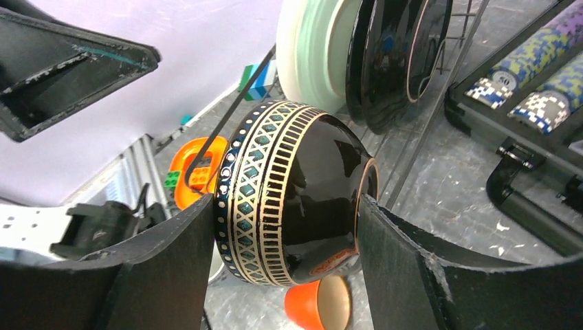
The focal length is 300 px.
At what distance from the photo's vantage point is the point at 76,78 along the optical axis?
0.553 ft

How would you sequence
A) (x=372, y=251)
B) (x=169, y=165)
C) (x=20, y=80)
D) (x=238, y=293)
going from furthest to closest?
(x=169, y=165)
(x=238, y=293)
(x=20, y=80)
(x=372, y=251)

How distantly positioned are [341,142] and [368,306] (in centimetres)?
25.2

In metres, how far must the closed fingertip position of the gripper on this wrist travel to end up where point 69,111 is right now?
0.14

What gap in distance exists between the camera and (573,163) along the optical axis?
26.0 centimetres

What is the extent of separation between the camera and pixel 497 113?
0.31 m

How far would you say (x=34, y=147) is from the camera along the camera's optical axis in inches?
22.90

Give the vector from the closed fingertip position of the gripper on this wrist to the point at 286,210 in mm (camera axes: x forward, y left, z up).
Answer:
(-19, 0, -3)

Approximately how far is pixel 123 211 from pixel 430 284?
41.3 centimetres

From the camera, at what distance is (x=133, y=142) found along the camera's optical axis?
67.9 centimetres

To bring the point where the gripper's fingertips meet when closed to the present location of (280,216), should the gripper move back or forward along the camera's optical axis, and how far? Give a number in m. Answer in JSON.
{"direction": "back", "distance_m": 0.019}

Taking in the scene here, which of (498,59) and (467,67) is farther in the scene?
(467,67)

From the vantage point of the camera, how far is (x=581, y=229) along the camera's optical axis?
0.28 m

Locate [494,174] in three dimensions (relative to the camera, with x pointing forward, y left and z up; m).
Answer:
(0.308, -0.213, -0.009)

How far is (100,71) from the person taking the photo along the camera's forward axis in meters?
0.17

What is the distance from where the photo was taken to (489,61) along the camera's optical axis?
0.34 metres

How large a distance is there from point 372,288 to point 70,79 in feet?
0.63

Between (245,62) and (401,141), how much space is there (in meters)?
0.42

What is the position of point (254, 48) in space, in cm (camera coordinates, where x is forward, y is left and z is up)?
(66.8, 8.1, 26.5)

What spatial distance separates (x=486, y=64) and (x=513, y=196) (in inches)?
6.14

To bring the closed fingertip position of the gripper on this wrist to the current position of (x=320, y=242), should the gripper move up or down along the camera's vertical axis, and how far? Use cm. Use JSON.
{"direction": "down", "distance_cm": 1.9}

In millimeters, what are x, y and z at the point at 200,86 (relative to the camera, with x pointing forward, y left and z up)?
(667, 201, 178)

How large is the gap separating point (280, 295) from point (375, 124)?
0.782 ft

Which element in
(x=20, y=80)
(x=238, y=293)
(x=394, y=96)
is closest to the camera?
(x=20, y=80)

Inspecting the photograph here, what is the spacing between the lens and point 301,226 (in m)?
0.13

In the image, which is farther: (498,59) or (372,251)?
(498,59)
